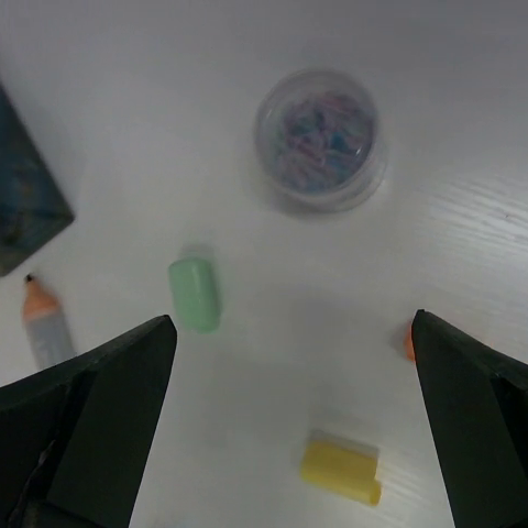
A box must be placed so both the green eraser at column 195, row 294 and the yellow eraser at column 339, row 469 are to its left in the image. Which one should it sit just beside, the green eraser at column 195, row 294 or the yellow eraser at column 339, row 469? The yellow eraser.
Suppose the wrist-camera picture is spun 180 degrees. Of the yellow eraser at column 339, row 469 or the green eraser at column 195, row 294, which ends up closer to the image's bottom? The green eraser.
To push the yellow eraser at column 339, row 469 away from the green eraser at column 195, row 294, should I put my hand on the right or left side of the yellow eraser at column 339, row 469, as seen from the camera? Left.
